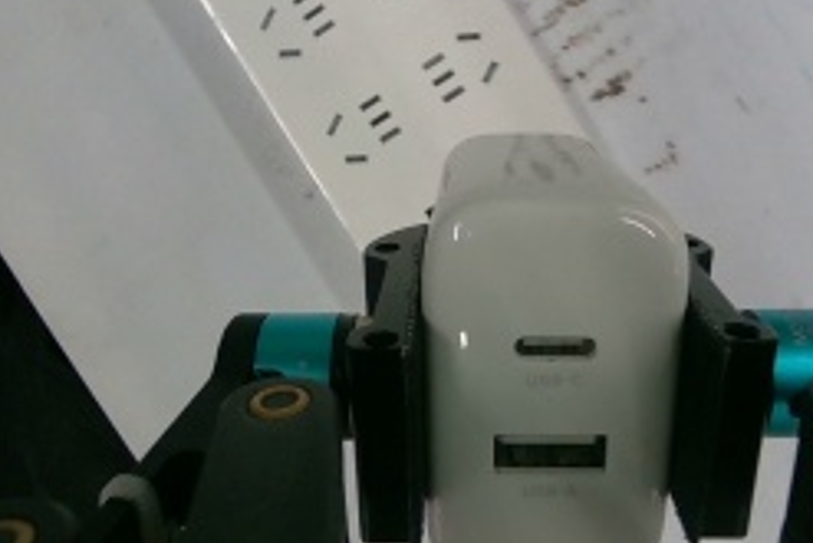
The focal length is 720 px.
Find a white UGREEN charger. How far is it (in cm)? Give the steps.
Pixel: (557, 258)
Edge pixels: (429, 360), (676, 360)
Apparent span = 676 − 429 = 247 px
Actual span ≈ 3.0 cm
Distance = focal length × actual span ÷ apparent span = 720 × 3.0 ÷ 247 = 8.7 cm
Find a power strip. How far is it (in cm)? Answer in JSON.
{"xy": [343, 4], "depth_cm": 23.7}
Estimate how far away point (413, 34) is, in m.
0.236
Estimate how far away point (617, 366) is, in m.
0.085
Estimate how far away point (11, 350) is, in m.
0.365
